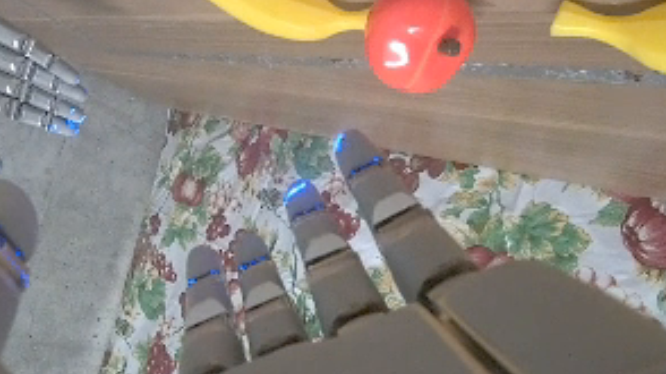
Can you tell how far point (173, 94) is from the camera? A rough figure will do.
87 cm

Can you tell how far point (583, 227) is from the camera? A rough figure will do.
56 cm

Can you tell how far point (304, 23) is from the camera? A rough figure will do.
34 cm

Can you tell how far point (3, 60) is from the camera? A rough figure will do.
42 cm

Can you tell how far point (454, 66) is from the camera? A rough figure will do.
29 cm

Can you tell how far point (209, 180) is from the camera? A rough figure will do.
92 cm

